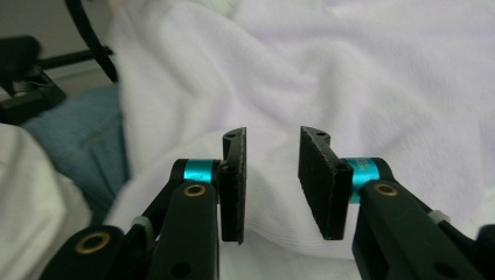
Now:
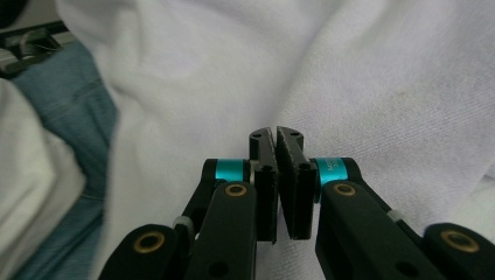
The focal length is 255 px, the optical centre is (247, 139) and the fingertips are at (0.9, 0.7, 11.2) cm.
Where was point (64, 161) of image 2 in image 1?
[74, 198]
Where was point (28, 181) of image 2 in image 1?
[42, 216]
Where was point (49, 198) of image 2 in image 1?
[61, 231]
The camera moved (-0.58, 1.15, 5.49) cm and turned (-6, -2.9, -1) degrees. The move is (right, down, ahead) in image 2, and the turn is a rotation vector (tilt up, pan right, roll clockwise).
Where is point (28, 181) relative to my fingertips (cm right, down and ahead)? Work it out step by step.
In image 1: (42, 216)
Lens distortion: small
With the camera's turn undone = (42, 216) rotated by (6, 2.9, 1) degrees = (66, 182)
Shift in x = 66 - 28 = 38 px
Pixels from centre = 66 - 247 = -181 px
Depth = (focal length * move right - pixels from centre * move ahead) / shift = (255 * (-0.58) - (-181) * 5.49) / 38 = (-147.9 - (-993.69)) / 38 = 845.79 / 38 = 22.3 cm
Right of the camera ≈ -19.4 cm
Down from the camera ≈ 3.7 cm
Offset = (right, down, depth) - fingertips = (-19.4, 3.7, 22.3) - (0.9, 0.7, 11.2) = (-20.3, 3.0, 11.1) cm
Between the fingers? no
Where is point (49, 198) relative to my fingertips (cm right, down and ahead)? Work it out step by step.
In image 1: (61, 231)
Lens distortion: small
With the camera's turn undone = (61, 231) rotated by (6, 2.9, 1) degrees = (84, 196)
Shift in x = 84 - 49 = 35 px
Pixels from centre = 84 - 247 = -163 px
Depth = (focal length * move right - pixels from centre * move ahead) / shift = (255 * (-0.58) - (-163) * 5.49) / 35 = (-147.9 - (-894.87)) / 35 = 746.97 / 35 = 21.3 cm
Right of the camera ≈ -16.7 cm
Down from the camera ≈ 5.0 cm
Offset = (right, down, depth) - fingertips = (-16.7, 5.0, 21.3) - (0.9, 0.7, 11.2) = (-17.6, 4.3, 10.1) cm
Between the fingers? no
